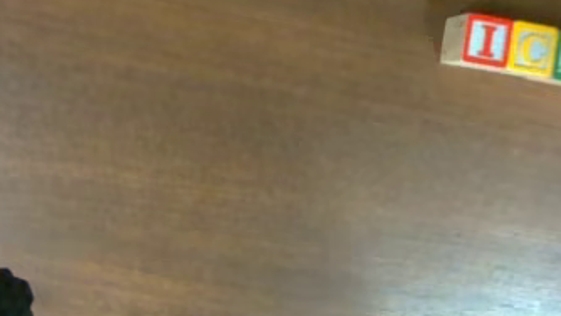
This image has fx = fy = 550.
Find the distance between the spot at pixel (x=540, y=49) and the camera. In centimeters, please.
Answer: Its depth is about 32 cm.
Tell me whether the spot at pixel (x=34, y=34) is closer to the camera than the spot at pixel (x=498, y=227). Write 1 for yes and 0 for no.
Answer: 1
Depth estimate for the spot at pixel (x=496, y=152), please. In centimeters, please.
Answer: The depth is 36 cm.
